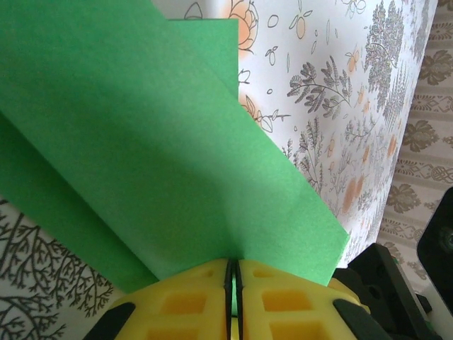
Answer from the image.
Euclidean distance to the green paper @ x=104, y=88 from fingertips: 3 in
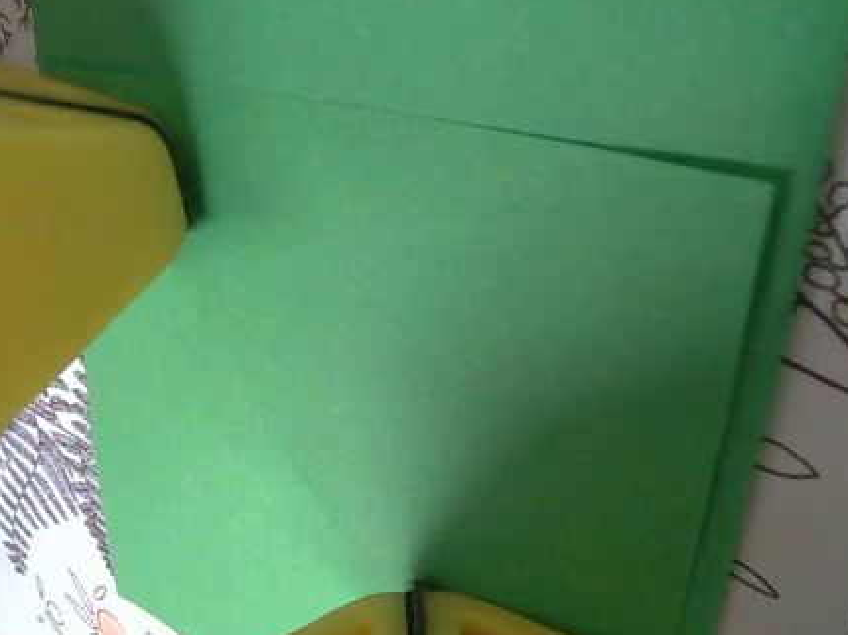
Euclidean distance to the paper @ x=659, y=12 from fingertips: 3 in
